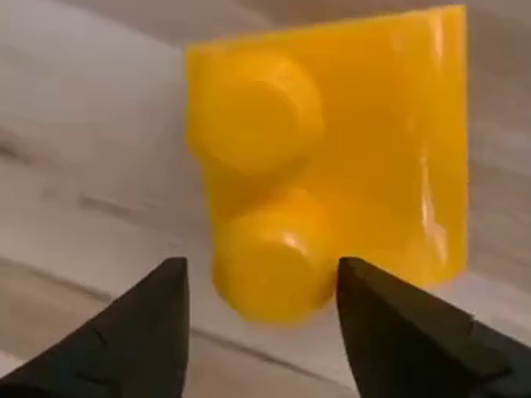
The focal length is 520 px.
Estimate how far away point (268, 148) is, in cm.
10.3
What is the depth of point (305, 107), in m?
0.10
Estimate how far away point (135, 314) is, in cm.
7.8
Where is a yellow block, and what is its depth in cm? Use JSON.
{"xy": [332, 156], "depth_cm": 11.1}
